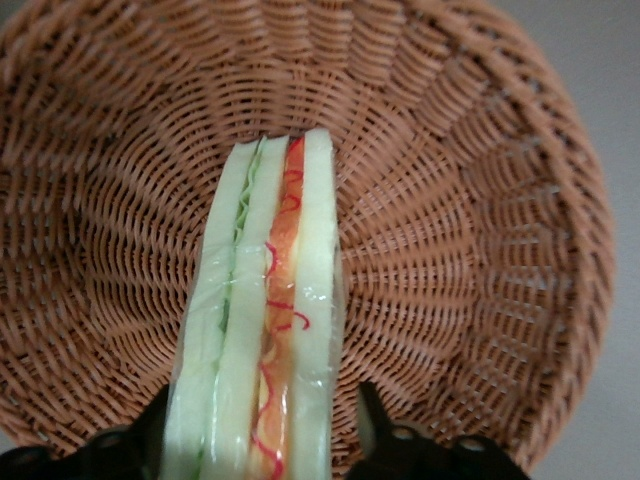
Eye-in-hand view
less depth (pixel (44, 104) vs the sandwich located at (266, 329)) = The sandwich located at (266, 329).
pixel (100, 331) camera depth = 22 centimetres.
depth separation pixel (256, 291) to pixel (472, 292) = 7 centimetres.
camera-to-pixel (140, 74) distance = 18 centimetres.
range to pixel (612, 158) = 19 centimetres.
